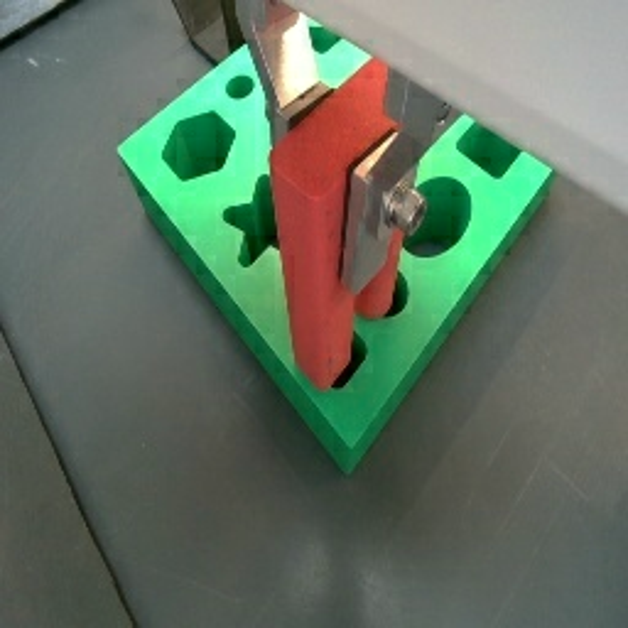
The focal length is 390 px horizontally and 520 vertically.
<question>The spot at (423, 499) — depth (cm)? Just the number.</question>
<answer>22.4</answer>
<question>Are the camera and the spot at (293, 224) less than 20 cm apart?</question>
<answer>Yes.</answer>
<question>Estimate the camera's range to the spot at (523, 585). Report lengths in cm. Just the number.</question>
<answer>20.5</answer>
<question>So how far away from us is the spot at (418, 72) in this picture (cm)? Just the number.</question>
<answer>7.4</answer>
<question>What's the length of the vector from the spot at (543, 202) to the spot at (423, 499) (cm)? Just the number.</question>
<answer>20.3</answer>
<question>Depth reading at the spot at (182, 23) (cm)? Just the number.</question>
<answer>39.9</answer>
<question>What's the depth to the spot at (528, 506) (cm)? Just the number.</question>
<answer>21.9</answer>
